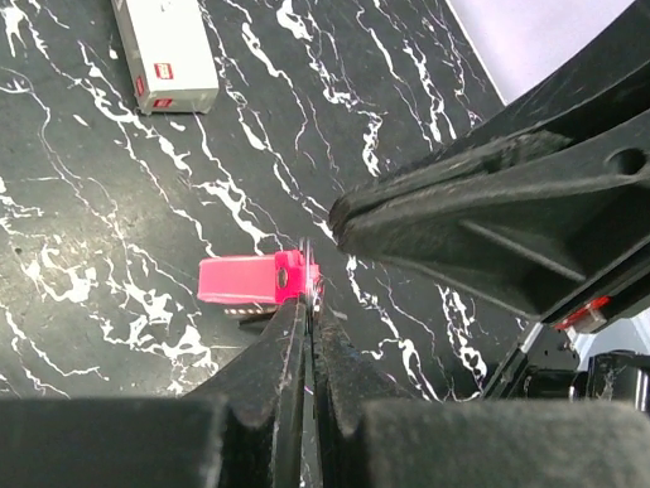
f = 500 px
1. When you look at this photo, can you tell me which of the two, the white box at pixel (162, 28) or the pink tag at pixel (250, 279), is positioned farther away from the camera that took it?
the white box
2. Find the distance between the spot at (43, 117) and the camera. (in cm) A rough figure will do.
around 32 centimeters
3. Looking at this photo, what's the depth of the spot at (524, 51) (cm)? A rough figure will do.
around 62 centimeters
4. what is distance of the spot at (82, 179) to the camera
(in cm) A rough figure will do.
around 33 centimeters
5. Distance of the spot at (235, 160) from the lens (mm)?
around 400 millimeters
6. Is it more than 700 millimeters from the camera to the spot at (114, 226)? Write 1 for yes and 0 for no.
0
